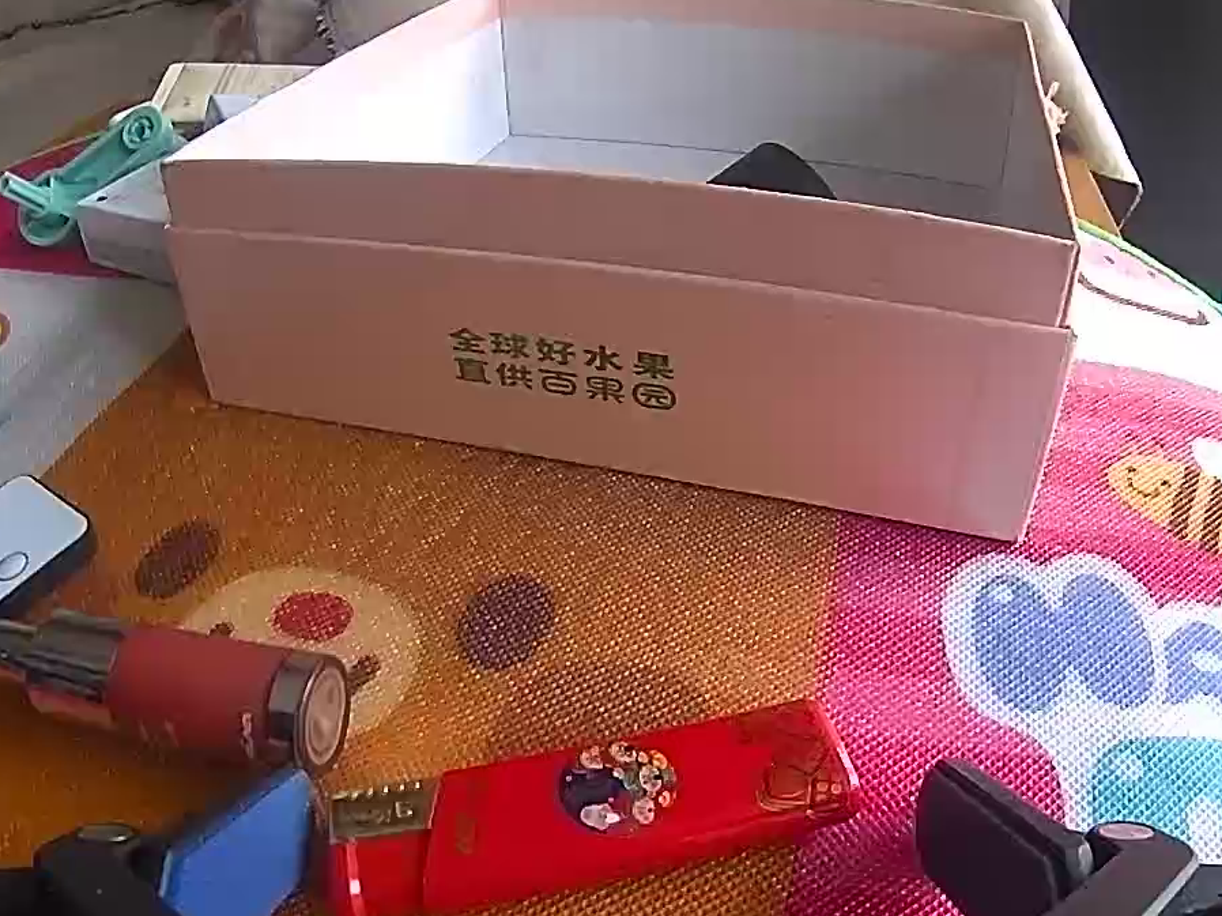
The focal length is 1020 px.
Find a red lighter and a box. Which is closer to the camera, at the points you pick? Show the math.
Red lighter: pixel (676, 796), depth ≈ 14.8 cm
Box: pixel (472, 232), depth ≈ 19.2 cm
Depths: 14.8 < 19.2
Closer: red lighter
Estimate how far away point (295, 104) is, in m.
0.245
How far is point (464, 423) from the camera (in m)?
0.225
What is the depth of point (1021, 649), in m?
0.181
